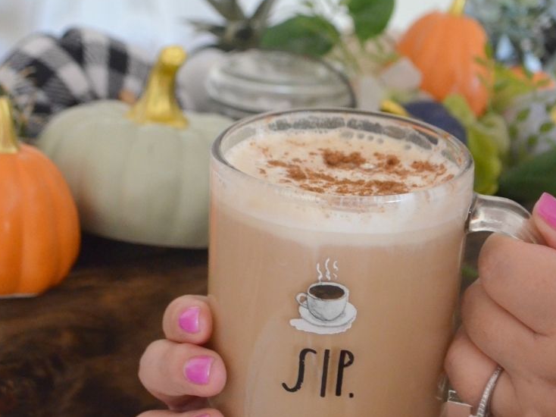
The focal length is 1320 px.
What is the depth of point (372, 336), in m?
0.487
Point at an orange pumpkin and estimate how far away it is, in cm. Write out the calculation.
Pixel: (5, 219)
Edges: (5, 97), (5, 295)
Size in pixels = 295 - 97 = 198 px
True size: about 9.2 cm
Depth = focal length * true size / size in pixels = 1320 * 9.2 / 198 = 61.3 cm
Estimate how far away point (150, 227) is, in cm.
66.4
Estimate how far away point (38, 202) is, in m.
0.620
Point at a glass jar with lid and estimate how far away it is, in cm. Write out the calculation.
Pixel: (275, 84)
Edges: (207, 83), (351, 86)
Size in pixels = sqrt((351 - 207)^2 + (86 - 83)^2) = 144 px
True size: about 8.2 cm
Depth = focal length * true size / size in pixels = 1320 * 8.2 / 144 = 75.2 cm
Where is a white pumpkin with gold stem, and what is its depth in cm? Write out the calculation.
Pixel: (139, 162)
Edges: (107, 101), (181, 246)
Size in pixels = sqrt((181 - 107)^2 + (246 - 101)^2) = 163 px
True size: about 8.3 cm
Depth = focal length * true size / size in pixels = 1320 * 8.3 / 163 = 67.2 cm
